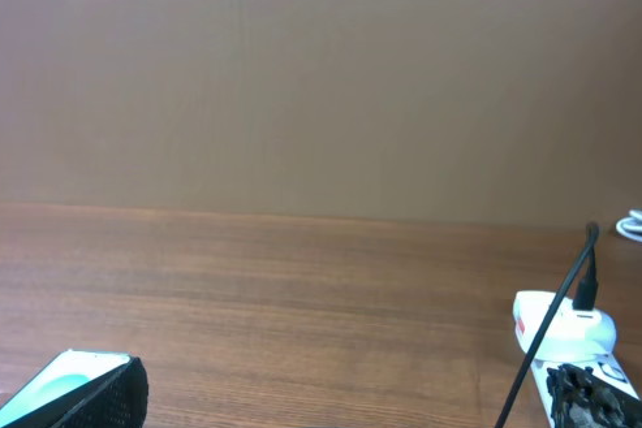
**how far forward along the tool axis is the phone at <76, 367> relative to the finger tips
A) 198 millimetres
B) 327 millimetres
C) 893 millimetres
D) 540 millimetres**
A) 198 millimetres

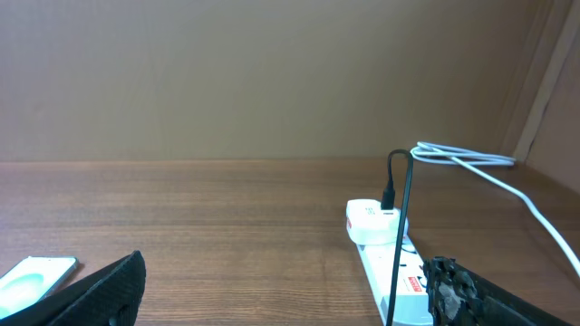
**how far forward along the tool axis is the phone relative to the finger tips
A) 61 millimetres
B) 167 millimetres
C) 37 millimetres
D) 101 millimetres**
B) 167 millimetres

